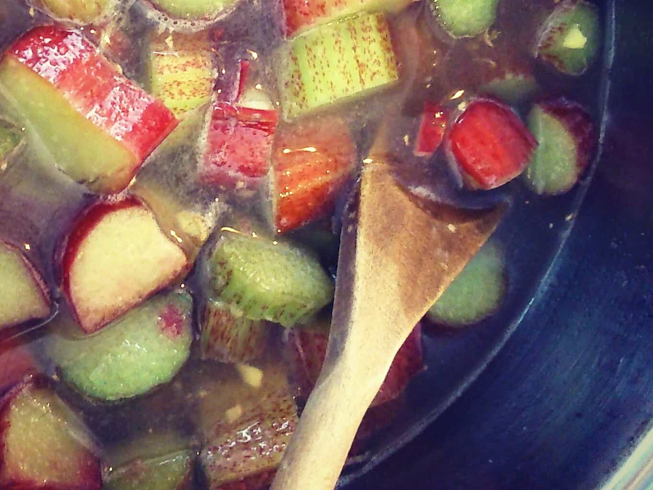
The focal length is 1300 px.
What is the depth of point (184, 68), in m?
0.284
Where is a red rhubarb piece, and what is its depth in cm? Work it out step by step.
Position in the image: (488, 144)
Opposite edges: (477, 98), (499, 186)
Size in pixels = √((499 − 477)² + (186 − 98)²) = 91 px
Real size ≈ 2.1 cm
Depth = focal length × real size / size in pixels = 1300 × 2.1 / 91 = 30.0 cm
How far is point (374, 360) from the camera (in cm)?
27.0
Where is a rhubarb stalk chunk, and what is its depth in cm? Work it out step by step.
Position in the image: (81, 107)
Opposite edges: (10, 46), (140, 161)
Size in pixels = √((140 − 10)² + (161 − 46)²) = 174 px
Real size ≈ 3.6 cm
Depth = focal length × real size / size in pixels = 1300 × 3.6 / 174 = 26.9 cm
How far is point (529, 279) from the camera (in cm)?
31.8
